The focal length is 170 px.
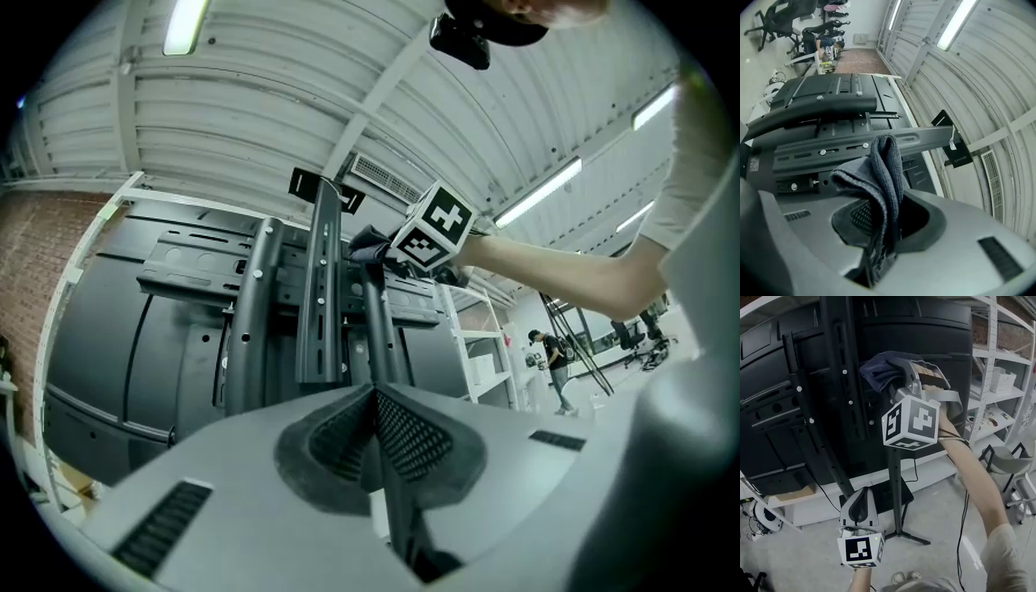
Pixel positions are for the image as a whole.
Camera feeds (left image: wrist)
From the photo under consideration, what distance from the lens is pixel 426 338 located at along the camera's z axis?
53.0cm

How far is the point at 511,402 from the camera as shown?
135.9 centimetres

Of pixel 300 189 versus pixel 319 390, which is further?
pixel 300 189

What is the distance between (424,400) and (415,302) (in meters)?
0.37

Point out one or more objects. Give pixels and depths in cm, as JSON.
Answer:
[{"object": "rails", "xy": [318, 289], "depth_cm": 31.2}]

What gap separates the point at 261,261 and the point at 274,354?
15.6cm

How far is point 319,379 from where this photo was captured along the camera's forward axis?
242mm

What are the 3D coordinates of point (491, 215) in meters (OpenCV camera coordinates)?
(1.266, -0.853, 1.514)

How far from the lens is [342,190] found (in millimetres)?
537

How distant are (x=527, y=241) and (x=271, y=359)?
380.9 centimetres

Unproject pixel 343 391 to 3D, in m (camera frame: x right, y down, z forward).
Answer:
(-0.017, 0.058, 0.099)

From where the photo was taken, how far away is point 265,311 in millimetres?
211

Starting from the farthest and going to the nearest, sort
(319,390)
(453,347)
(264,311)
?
(453,347), (319,390), (264,311)

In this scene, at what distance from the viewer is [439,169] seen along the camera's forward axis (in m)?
1.41

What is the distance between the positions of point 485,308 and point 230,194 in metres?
2.95

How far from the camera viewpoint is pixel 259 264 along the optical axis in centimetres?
22.8

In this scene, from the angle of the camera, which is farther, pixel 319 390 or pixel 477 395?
pixel 477 395

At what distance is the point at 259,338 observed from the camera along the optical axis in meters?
0.19
